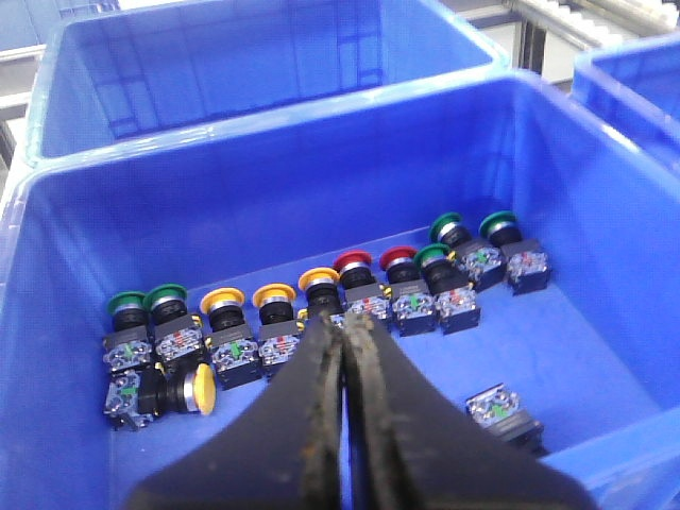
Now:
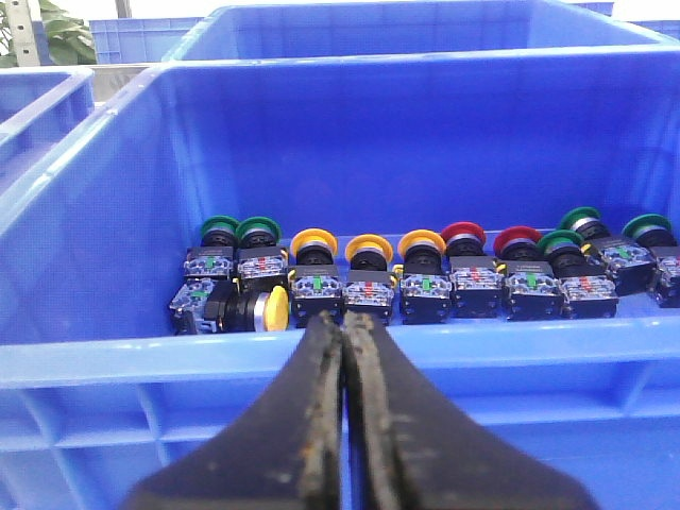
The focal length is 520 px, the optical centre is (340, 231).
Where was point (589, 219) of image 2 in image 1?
[452, 225]
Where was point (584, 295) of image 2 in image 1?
[455, 309]
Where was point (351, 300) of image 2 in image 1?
[267, 360]
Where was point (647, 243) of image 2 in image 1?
[498, 243]
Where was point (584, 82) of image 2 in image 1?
[433, 114]
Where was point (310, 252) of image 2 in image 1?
[221, 314]
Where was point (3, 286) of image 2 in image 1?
out of view
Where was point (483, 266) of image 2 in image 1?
[373, 294]
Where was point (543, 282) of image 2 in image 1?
[422, 301]
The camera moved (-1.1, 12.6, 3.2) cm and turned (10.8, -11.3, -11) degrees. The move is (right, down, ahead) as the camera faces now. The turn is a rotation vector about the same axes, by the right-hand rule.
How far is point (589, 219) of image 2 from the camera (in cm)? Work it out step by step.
Same point in image 1: (452, 225)
Lens distortion: small
Corrected for the turn = (452, 225) rotated by (-10.8, 11.3, 11) degrees = (558, 361)
Parallax in y = 361 - 219 = 142 px
Pixels from centre = 361 - 231 = 130 px
Depth = (focal length * move down - pixels from centre * move ahead) / parallax = (520 * 12.6 - 130 * 3.2) / 142 = (6552 - 416) / 142 = 6136 / 142 = 43.2 cm
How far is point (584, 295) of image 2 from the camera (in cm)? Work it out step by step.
Same point in image 1: (455, 309)
Lens distortion: small
Corrected for the turn = (455, 309) rotated by (-10.8, 11.3, 11) degrees = (549, 456)
Parallax in y = 456 - 295 = 161 px
Pixels from centre = 456 - 231 = 225 px
Depth = (focal length * move down - pixels from centre * move ahead) / parallax = (520 * 12.6 - 225 * 3.2) / 161 = (6552 - 720) / 161 = 5832 / 161 = 36.2 cm
